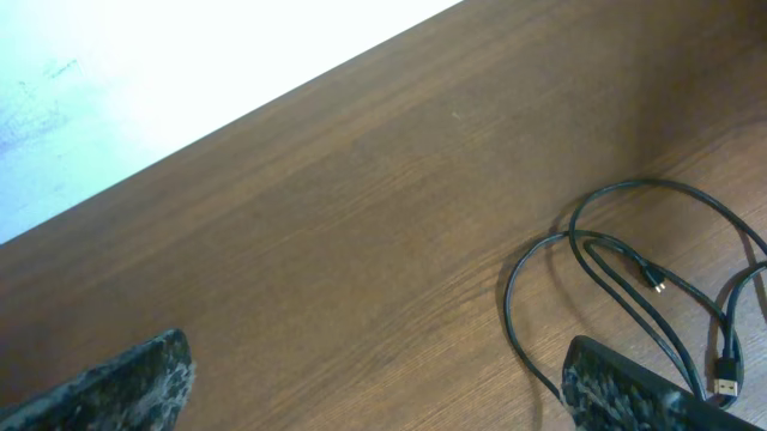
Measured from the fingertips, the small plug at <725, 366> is 16.0 in away.
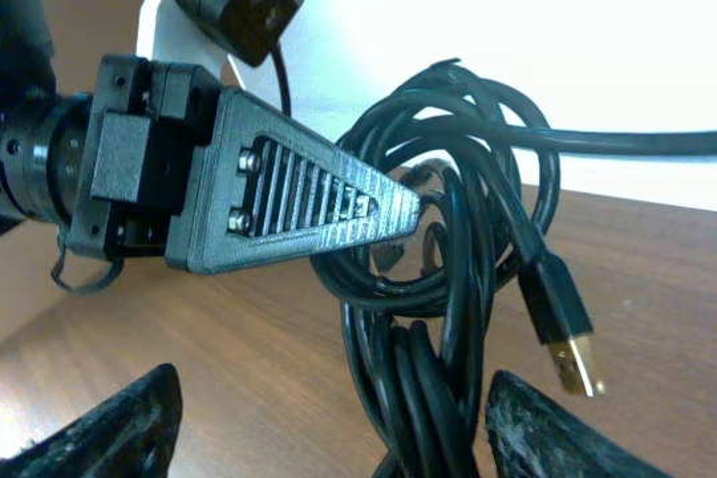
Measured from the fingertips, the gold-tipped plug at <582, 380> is 2.1 in away.
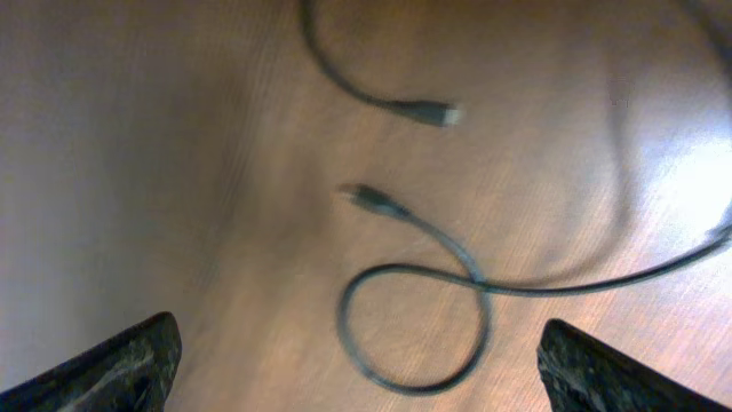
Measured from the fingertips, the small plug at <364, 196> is 7.8 in away.
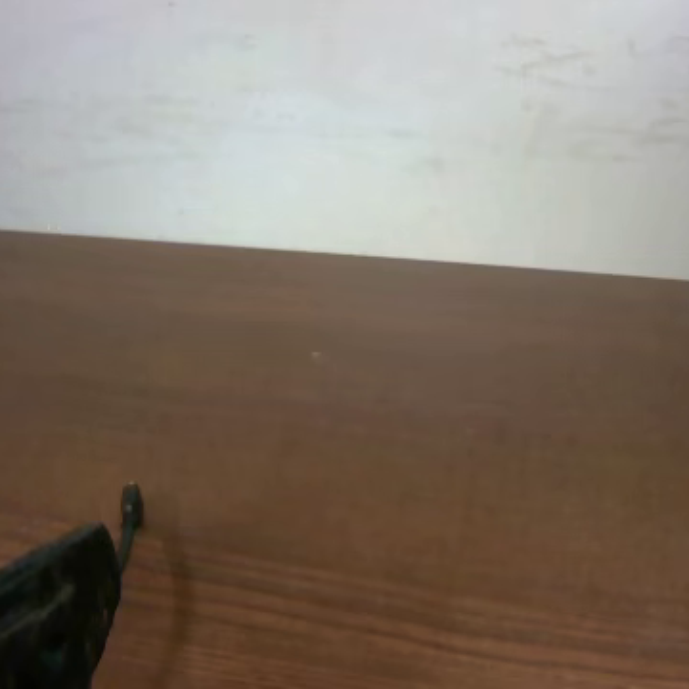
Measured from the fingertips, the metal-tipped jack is 11.5 in away.
